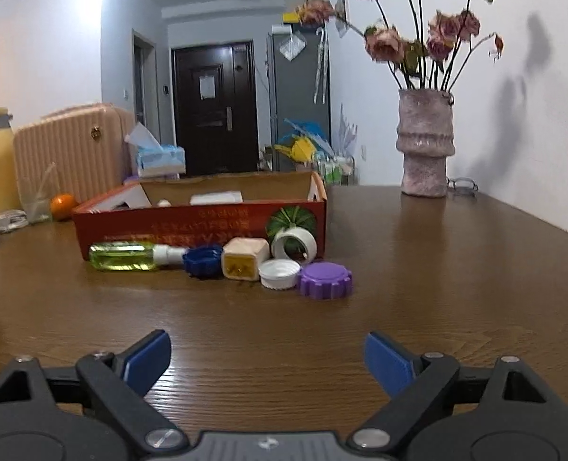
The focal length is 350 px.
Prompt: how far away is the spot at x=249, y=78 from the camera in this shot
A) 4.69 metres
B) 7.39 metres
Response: A) 4.69 metres

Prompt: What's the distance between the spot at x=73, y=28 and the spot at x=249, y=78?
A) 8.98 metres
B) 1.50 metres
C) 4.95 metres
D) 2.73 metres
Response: D) 2.73 metres

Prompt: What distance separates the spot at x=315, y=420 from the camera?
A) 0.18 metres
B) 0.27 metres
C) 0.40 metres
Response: A) 0.18 metres

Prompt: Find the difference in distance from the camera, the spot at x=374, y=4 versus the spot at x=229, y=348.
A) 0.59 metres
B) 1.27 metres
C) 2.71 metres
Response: B) 1.27 metres

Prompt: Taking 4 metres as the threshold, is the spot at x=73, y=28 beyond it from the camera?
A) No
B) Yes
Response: A) No

